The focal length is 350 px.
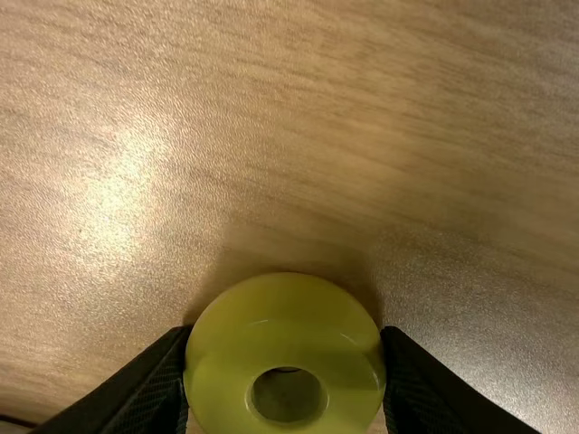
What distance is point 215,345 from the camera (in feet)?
0.255

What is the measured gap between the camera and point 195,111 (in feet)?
0.259

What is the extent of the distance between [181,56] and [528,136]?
0.081 metres

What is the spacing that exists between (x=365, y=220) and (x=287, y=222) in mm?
19

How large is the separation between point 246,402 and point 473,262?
67mm

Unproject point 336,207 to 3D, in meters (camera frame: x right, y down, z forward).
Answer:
(0.013, -0.003, 0.086)

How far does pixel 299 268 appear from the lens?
9.1cm

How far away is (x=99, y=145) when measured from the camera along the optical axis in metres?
0.081

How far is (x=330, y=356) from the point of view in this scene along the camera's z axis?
78 millimetres

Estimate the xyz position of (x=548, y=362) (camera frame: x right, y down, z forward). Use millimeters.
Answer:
(77, 42, 100)

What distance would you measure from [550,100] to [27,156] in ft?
0.398

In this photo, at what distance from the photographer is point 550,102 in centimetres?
7.8

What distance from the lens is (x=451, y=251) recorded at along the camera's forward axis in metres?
0.090

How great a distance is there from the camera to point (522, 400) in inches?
4.12

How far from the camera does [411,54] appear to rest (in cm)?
7.5

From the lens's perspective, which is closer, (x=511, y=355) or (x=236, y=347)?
(x=236, y=347)

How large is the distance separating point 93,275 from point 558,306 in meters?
0.125

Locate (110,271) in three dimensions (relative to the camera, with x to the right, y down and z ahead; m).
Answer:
(-0.045, 0.014, 0.091)

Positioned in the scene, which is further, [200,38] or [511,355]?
[511,355]

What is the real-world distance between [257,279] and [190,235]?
0.020 m
